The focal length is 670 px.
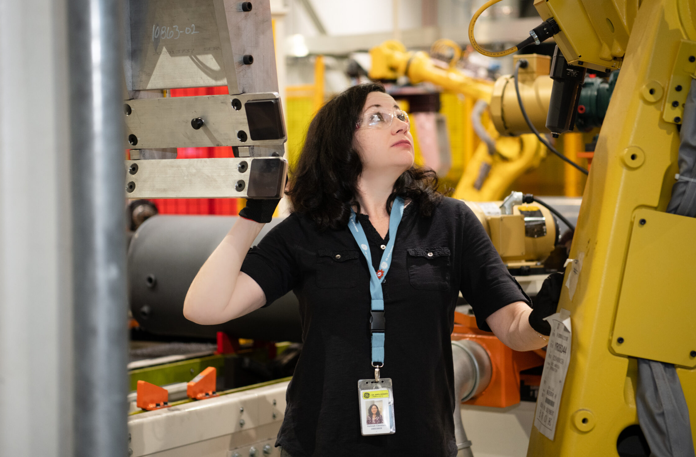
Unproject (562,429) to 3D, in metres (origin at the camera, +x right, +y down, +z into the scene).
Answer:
(0.44, 0.42, 1.40)

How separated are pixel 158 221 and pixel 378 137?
5.79ft

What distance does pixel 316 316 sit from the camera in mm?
1548

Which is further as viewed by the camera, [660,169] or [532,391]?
[532,391]

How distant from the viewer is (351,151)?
169 centimetres

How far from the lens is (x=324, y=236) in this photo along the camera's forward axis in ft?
5.26

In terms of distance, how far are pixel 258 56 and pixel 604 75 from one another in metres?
0.95

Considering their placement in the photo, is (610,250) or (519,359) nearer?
(610,250)

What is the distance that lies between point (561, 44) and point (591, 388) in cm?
79

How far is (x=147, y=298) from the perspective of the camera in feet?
9.72

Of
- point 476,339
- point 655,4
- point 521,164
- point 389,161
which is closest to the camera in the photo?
point 655,4

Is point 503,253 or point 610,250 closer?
point 610,250

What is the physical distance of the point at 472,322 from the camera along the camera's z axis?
7.53 feet

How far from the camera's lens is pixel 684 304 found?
136 centimetres

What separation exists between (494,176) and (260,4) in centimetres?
395

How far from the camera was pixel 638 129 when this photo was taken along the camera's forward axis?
1364 millimetres

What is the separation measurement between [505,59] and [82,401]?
26.6 feet

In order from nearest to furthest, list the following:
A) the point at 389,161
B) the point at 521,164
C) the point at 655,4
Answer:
the point at 655,4
the point at 389,161
the point at 521,164

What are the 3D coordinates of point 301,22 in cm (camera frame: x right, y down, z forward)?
(-72, -316, 1022)

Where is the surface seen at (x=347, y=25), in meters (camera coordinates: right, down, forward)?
(-0.01, -3.05, 10.03)

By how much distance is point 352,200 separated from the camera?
65.5 inches

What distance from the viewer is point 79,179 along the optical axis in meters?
0.66

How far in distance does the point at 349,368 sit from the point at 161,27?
90 cm
